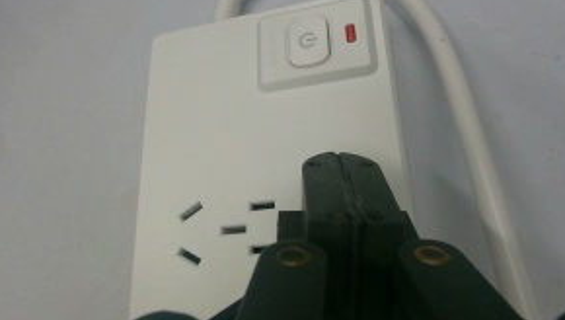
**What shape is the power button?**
A rounded rectangle

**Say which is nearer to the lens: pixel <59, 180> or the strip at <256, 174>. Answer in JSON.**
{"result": "strip at <256, 174>"}

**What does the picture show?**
A dark gripper is in front of a white power strip with a power button, a small red indicator, socket slots and a white cable, on a pale grey surface.

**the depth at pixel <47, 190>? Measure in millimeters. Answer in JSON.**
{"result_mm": 182}

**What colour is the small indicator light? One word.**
Red

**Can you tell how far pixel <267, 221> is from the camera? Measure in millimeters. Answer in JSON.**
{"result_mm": 122}

